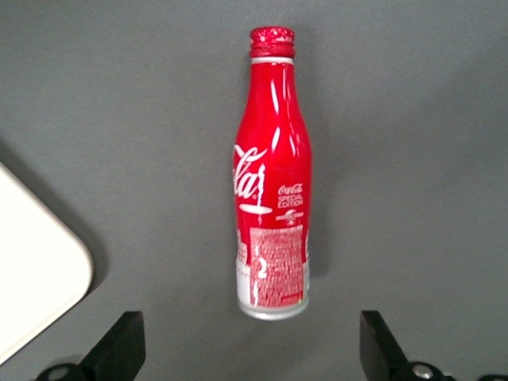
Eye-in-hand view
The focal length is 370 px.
true width of the bottle:
5.0 centimeters
the bottle length:
18.4 centimeters
depth at the bottle:
21.9 centimeters
